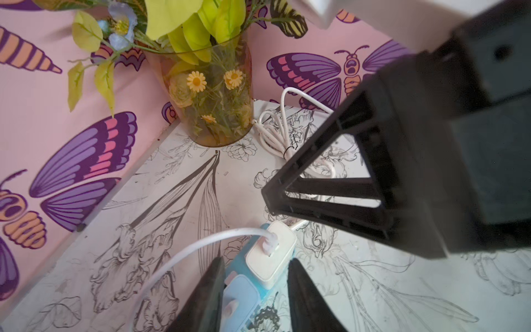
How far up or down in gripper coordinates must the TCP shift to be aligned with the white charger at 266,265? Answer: down by 5.1 centimetres
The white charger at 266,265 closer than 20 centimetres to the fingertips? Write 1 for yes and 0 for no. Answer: 1
